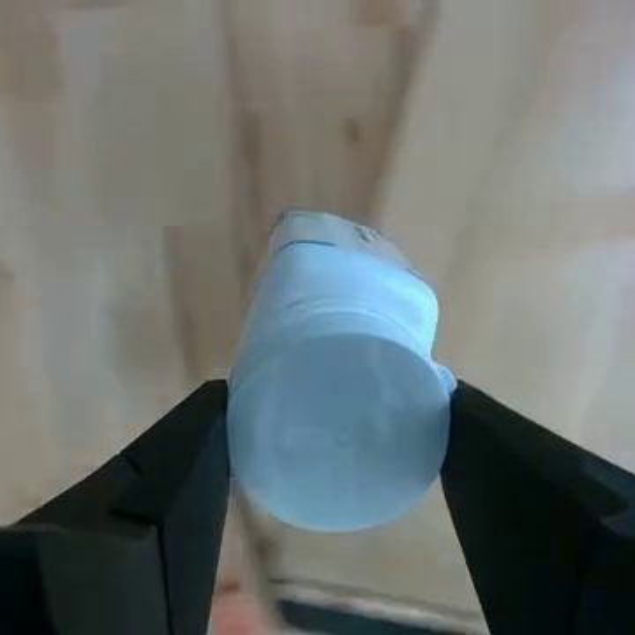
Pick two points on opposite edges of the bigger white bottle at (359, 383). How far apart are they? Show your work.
Physical span: about 3.7 cm
Endpoints: (238, 349), (449, 408)
Apparent span = sqrt((449 - 238)^2 + (408 - 349)^2) = 219 px
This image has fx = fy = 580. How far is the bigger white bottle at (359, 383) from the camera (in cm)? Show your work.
Distance from the camera = focal length * physical span / apparent span = 580 * 3.7 / 219 = 9.8 cm
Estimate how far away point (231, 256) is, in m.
0.37
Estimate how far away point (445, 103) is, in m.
0.24
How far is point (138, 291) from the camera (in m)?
0.36
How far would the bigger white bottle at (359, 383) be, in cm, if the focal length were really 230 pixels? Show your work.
Distance from the camera = focal length * physical span / apparent span = 230 * 3.7 / 219 = 3.9 cm
